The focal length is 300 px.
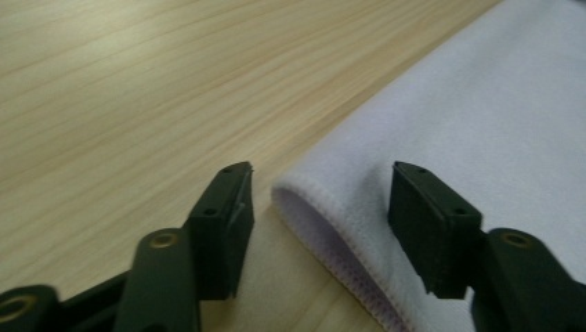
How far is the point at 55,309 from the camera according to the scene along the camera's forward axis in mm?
54

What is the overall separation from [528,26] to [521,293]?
241mm

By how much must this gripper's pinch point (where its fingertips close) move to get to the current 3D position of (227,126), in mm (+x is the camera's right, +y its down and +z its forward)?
(-37, -23, 12)

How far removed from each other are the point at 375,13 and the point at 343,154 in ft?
0.431

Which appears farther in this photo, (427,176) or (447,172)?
(447,172)

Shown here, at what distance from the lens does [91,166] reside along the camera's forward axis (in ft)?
0.344

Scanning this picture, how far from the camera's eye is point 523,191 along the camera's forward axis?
0.429ft

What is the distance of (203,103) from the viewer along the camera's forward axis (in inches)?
5.03

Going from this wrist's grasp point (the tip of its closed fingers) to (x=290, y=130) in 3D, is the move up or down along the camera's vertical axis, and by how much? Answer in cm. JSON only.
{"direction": "up", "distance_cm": 2.2}

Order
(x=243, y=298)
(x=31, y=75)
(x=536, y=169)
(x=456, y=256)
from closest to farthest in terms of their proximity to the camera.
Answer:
(x=456, y=256), (x=243, y=298), (x=31, y=75), (x=536, y=169)

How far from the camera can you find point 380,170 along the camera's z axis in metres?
0.104

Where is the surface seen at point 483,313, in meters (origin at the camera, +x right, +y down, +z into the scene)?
(0.041, 0.032, 0.063)

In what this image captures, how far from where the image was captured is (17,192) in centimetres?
9.6

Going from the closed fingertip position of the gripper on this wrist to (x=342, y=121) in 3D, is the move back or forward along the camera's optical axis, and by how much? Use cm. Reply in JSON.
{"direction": "forward", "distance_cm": 2.6}

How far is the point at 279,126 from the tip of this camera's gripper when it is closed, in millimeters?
33

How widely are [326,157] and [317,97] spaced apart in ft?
0.178

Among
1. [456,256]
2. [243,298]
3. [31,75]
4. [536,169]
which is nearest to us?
[456,256]

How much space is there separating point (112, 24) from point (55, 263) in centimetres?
10.7

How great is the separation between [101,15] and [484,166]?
18.9cm

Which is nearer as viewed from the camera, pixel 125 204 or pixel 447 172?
pixel 125 204

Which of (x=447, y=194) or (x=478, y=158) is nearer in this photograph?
(x=447, y=194)

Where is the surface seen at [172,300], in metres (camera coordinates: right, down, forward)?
(-0.020, 0.023, 0.051)

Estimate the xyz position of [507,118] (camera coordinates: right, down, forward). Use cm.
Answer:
(11.9, -2.6, 16.3)

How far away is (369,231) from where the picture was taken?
89 mm

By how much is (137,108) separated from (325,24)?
0.370 feet

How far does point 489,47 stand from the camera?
0.615 ft

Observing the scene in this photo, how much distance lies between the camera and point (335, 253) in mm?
90
